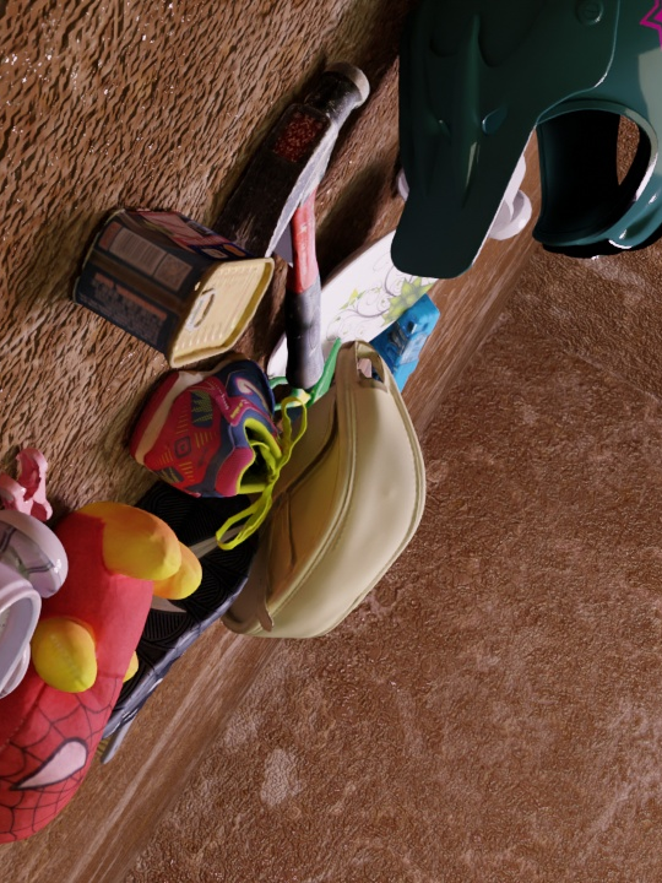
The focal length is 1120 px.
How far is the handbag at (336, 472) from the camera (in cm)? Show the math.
Opposite edges: (369, 343), (236, 633)
True size: about 24.8 cm
Apparent size = sqrt((369 - 236)^2 + (633 - 343)^2) = 319 px
Distance = focal length * true size / apparent size = 1120 * 24.8 / 319 = 87.1 cm
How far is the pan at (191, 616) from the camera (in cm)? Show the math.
Opposite edges: (278, 437), (102, 761)
True size: about 34.4 cm
Apparent size = sqrt((278 - 102)^2 + (761 - 437)^2) = 369 px
Distance = focal length * true size / apparent size = 1120 * 34.4 / 369 = 104.4 cm
